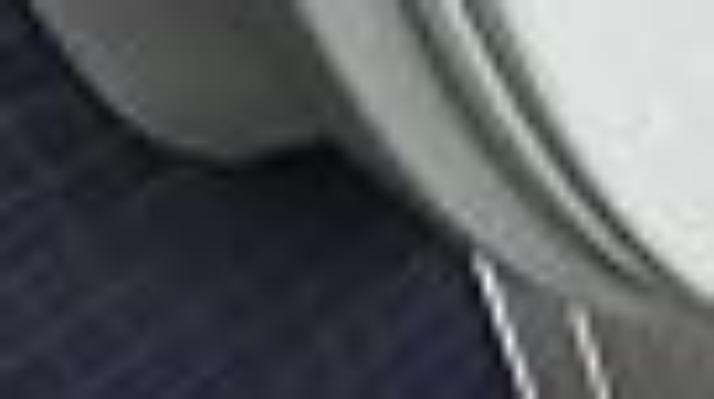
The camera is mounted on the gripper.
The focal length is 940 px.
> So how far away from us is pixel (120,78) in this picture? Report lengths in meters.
0.679 meters
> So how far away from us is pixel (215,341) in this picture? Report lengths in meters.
0.777 meters
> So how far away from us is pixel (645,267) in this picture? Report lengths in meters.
0.398 meters
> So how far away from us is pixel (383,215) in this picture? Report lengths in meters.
0.882 meters
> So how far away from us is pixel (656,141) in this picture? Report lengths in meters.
0.381 meters
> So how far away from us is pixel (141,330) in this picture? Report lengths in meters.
0.735 meters
